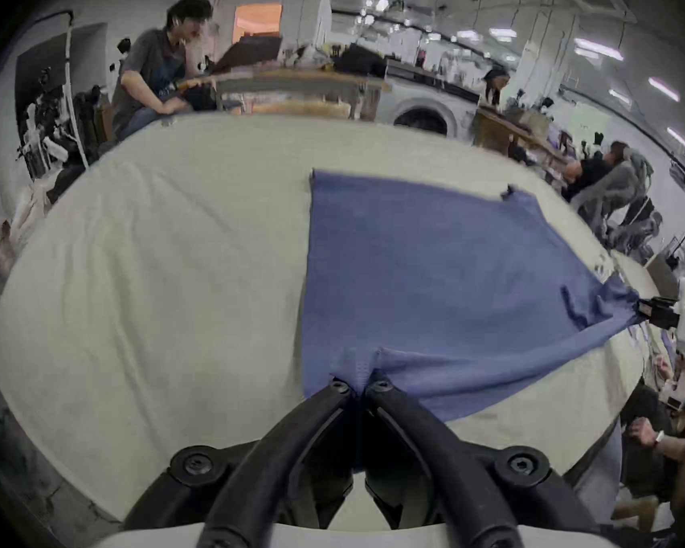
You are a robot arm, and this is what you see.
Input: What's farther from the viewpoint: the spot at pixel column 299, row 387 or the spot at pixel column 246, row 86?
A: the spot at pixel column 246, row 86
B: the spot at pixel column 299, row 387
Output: A
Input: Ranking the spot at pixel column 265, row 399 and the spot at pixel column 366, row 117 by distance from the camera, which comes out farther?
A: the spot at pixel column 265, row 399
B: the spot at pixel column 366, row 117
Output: B
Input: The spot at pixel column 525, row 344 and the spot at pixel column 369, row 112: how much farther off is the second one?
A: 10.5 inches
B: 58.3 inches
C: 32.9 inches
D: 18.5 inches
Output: C
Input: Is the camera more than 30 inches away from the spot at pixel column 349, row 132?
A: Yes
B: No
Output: B
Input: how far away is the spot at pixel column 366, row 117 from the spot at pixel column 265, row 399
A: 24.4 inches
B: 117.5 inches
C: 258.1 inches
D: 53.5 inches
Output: D
